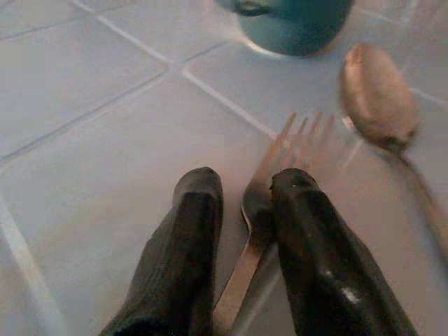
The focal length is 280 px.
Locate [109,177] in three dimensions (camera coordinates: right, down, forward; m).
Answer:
(-0.046, 0.005, 0.112)

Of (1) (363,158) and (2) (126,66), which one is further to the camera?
(2) (126,66)

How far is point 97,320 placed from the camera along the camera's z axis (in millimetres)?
79

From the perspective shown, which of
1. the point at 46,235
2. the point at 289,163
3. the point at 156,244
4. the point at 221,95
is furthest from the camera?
the point at 221,95

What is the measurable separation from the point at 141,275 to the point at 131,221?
39 millimetres

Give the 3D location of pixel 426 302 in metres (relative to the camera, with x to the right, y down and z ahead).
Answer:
(0.062, 0.043, 0.087)

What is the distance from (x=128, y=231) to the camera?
0.318ft

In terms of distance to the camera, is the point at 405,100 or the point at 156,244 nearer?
the point at 156,244

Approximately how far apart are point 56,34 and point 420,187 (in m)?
0.224

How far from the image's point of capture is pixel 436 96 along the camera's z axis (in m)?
0.156

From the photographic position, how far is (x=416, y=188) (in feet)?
0.371

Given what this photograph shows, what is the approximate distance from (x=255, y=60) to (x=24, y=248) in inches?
5.95

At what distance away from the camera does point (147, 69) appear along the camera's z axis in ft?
0.540

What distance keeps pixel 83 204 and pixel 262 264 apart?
0.068 meters

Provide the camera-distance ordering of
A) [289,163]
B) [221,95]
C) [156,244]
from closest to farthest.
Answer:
1. [156,244]
2. [289,163]
3. [221,95]

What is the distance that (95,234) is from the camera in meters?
0.097

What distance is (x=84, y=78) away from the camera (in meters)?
0.155

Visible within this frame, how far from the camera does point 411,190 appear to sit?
0.371ft

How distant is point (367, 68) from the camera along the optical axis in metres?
0.138

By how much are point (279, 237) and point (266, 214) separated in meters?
0.016

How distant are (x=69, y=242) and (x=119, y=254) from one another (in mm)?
19

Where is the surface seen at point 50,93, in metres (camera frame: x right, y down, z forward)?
(-0.090, -0.037, 0.145)

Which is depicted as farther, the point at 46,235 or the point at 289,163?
the point at 289,163
